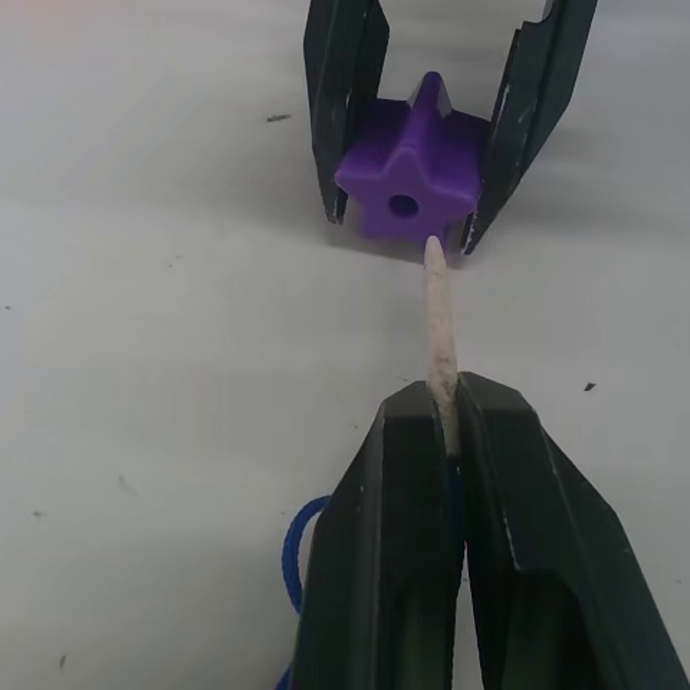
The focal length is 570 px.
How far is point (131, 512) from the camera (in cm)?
11.6
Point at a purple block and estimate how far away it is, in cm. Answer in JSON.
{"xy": [411, 164], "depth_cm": 12.5}
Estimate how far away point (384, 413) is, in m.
0.080
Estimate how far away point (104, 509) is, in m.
0.117
